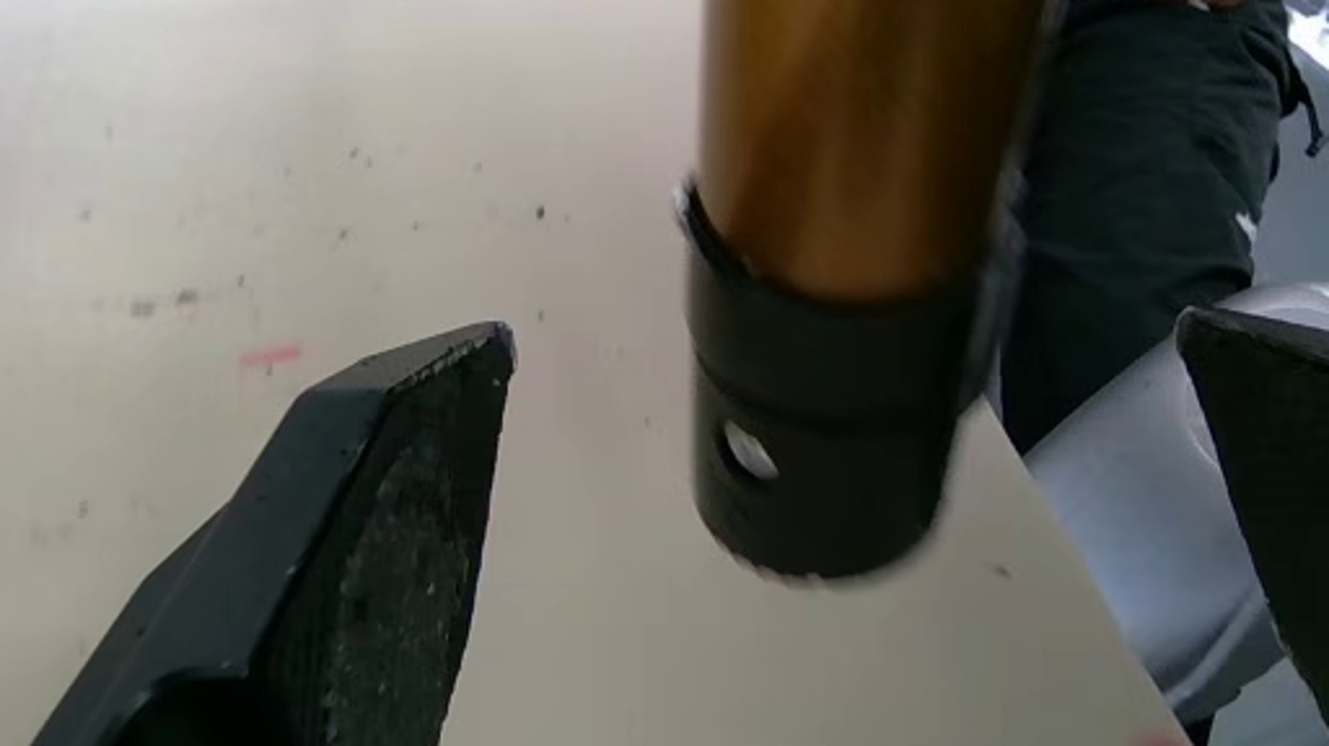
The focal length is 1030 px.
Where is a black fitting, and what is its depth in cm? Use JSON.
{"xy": [830, 405], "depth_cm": 8.6}
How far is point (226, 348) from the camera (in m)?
0.186
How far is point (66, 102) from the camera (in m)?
0.244
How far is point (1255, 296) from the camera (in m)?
0.352
